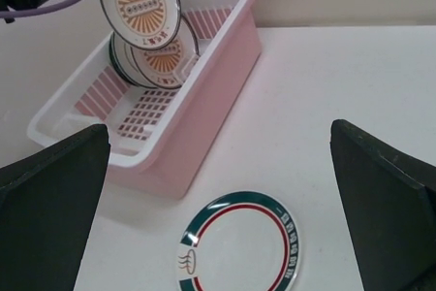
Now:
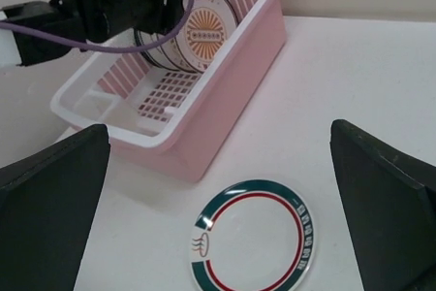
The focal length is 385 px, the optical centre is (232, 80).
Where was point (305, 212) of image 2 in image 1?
[289, 221]
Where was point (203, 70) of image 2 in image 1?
[181, 84]
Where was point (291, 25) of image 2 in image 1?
[264, 36]
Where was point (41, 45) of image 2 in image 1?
moved
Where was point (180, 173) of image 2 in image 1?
[163, 190]
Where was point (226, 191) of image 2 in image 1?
[210, 206]
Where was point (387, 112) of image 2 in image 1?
[362, 115]
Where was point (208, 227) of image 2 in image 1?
[194, 243]
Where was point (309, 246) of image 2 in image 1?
[295, 254]
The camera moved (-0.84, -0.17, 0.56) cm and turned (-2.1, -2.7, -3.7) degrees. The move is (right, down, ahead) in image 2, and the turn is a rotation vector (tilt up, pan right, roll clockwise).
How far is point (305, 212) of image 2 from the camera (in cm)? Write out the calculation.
Match in image 1: (289, 221)
Lens distortion: small
With the camera's turn undone = (289, 221) rotated by (2.1, 2.7, 3.7) degrees = (298, 210)
Shift in x = 298 - 305 = -7 px, too small to triangulate
Depth ≈ 51.3 cm
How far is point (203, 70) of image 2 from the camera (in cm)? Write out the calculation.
Match in image 1: (181, 84)
Lens distortion: small
With the camera's turn undone = (181, 84) rotated by (2.1, 2.7, 3.7) degrees = (200, 67)
Shift in x = 200 - 203 = -3 px, too small to triangulate
Depth ≈ 74.9 cm
